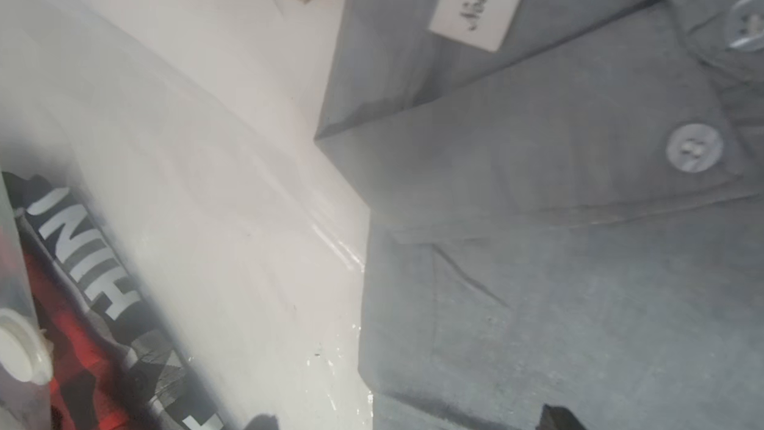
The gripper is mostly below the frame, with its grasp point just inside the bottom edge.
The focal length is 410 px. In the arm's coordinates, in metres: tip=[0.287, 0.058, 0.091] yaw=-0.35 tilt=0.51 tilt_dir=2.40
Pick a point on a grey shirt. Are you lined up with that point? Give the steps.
Grey shirt: pixel (681, 339)
Going straight down, the gripper lands at: (457, 285)
Gap right in the picture ≈ 0.069 m
Gap up in the picture ≈ 0.001 m
Picture right, in the arm's axes = (cos(yaw), sin(yaw)) = (cos(-0.35), sin(-0.35)) = (0.939, -0.343)
Picture up, in the arm's axes = (-sin(yaw), cos(yaw)) = (0.343, 0.939)
Move = gap right * picture right + gap up * picture up = 0.069 * (0.939, -0.343) + 0.001 * (0.343, 0.939) = (0.065, -0.023) m
Target = tip + move = (0.287, 0.058) + (0.065, -0.023) = (0.352, 0.035) m
Distance to move = sqrt(0.065^2 + (-0.023)^2) = 0.069 m
Lined up (within 0.02 m)? 0.069 >= 0.02, so no
